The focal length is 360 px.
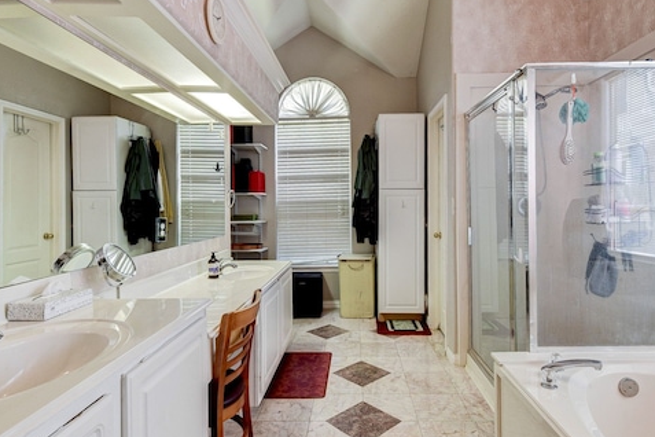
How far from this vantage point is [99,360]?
857mm

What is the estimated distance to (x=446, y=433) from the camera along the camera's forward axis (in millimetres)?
1866

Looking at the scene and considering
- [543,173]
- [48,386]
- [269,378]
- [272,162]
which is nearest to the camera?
[48,386]

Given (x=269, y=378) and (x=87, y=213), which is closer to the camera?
(x=87, y=213)

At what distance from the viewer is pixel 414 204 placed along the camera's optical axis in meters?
3.47

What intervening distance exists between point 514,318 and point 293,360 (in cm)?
163

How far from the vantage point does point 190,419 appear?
4.02ft

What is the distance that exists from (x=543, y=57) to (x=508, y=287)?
1.65m

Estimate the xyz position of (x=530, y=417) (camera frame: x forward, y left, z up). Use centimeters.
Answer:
(130, -75, -72)

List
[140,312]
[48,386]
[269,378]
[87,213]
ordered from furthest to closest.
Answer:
[269,378] → [87,213] → [140,312] → [48,386]

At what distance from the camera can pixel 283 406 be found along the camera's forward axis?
2182mm

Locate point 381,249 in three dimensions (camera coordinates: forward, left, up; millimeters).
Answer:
(3523, -537, -300)

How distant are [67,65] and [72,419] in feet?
4.08

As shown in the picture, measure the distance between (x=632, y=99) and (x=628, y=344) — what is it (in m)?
1.28

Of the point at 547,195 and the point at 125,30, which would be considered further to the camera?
the point at 547,195

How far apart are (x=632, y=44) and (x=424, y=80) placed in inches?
66.8

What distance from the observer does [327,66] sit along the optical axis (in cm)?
403

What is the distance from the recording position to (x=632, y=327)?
1.82m

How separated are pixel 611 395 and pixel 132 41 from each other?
7.95ft

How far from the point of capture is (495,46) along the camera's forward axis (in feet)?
7.98

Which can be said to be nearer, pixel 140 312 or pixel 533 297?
pixel 140 312

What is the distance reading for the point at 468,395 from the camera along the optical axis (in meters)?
2.23

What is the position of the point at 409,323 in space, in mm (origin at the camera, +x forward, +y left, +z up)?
(3530, -821, -1029)
